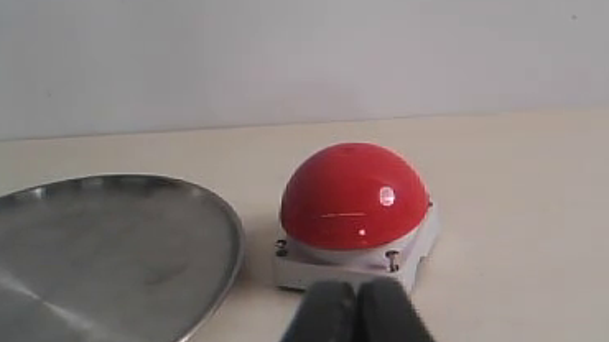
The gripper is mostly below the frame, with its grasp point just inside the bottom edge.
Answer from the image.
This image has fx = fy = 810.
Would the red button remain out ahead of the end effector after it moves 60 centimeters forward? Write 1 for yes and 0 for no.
0
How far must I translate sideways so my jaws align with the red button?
0.6 centimeters right
